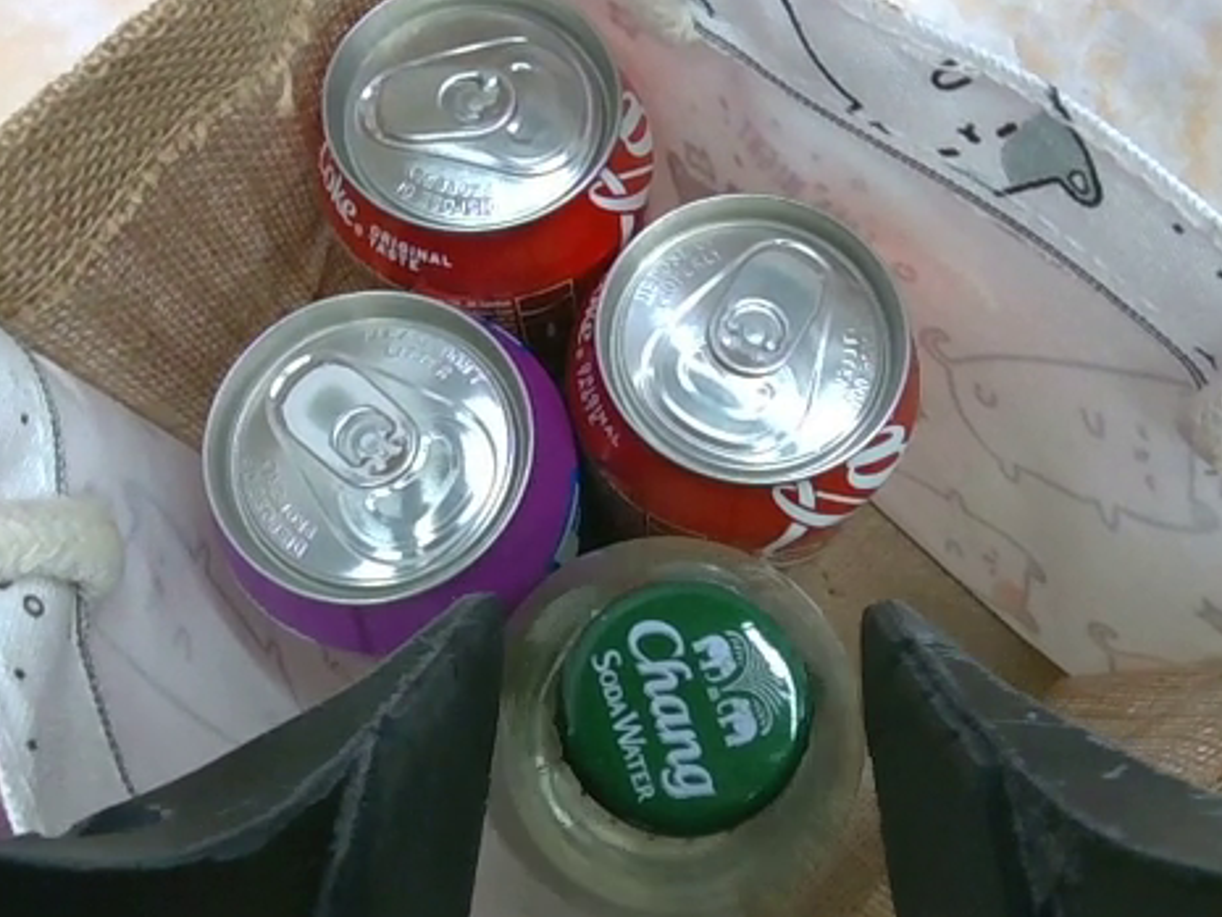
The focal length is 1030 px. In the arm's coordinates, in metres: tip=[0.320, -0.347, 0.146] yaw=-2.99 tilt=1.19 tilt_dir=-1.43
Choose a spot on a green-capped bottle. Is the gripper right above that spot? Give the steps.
Green-capped bottle: pixel (679, 744)
Going straight down, the gripper lands at: (684, 627)
Offset right in the image ≈ -0.002 m
Offset up in the image ≈ -0.018 m
Image right, in the arm's axes = (cos(yaw), sin(yaw)) = (cos(-2.99), sin(-2.99)) = (-0.989, -0.151)
Image up, in the arm's axes = (-sin(yaw), cos(yaw)) = (0.151, -0.989)
Move = offset right × image right + offset up × image up = -0.002 × (-0.989, -0.151) + (-0.018) × (0.151, -0.989) = (-0.001, 0.018) m
Target = tip + move = (0.320, -0.347) + (-0.001, 0.018) = (0.319, -0.329) m
Distance to move = √((-0.001)² + 0.018²) = 0.018 m
Lined up (within 0.02 m)? 0.018 < 0.02, so yes
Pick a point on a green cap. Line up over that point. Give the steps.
Green cap: pixel (684, 692)
Going straight down, the gripper lands at: (684, 627)
Offset right in the image ≈ -0.001 m
Offset up in the image ≈ -0.011 m
Image right, in the arm's axes = (cos(yaw), sin(yaw)) = (cos(-2.99), sin(-2.99)) = (-0.989, -0.151)
Image up, in the arm's axes = (-sin(yaw), cos(yaw)) = (0.151, -0.989)
Move = offset right × image right + offset up × image up = -0.001 × (-0.989, -0.151) + (-0.011) × (0.151, -0.989) = (-0.001, 0.011) m
Target = tip + move = (0.320, -0.347) + (-0.001, 0.011) = (0.319, -0.336) m
Distance to move = √((-0.001)² + 0.011²) = 0.011 m
Lined up before the move (within 0.02 m)? 0.011 < 0.02, so yes
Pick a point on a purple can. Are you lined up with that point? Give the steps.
Purple can: pixel (387, 442)
Going straight down, the gripper lands at: (684, 627)
Offset right in the image ≈ -0.049 m
Offset up in the image ≈ 0.032 m
Image right, in the arm's axes = (cos(yaw), sin(yaw)) = (cos(-2.99), sin(-2.99)) = (-0.989, -0.151)
Image up, in the arm's axes = (-sin(yaw), cos(yaw)) = (0.151, -0.989)
Move = offset right × image right + offset up × image up = -0.049 × (-0.989, -0.151) + 0.032 × (0.151, -0.989) = (0.053, -0.024) m
Target = tip + move = (0.320, -0.347) + (0.053, -0.024) = (0.373, -0.371) m
Distance to move = √(0.053² + (-0.024)²) = 0.058 m
Lined up (within 0.02 m)? 0.058 ≥ 0.02, so no
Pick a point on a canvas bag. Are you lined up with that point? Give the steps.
Canvas bag: pixel (95, 206)
Going straight down, the gripper lands at: (684, 627)
Offset right in the image ≈ -0.096 m
Offset up in the image ≈ 0.068 m
Image right, in the arm's axes = (cos(yaw), sin(yaw)) = (cos(-2.99), sin(-2.99)) = (-0.989, -0.151)
Image up, in the arm's axes = (-sin(yaw), cos(yaw)) = (0.151, -0.989)
Move = offset right × image right + offset up × image up = -0.096 × (-0.989, -0.151) + 0.068 × (0.151, -0.989) = (0.105, -0.053) m
Target = tip + move = (0.320, -0.347) + (0.105, -0.053) = (0.425, -0.400) m
Distance to move = √(0.105² + (-0.053)²) = 0.118 m
Lined up (within 0.02 m)? 0.118 ≥ 0.02, so no
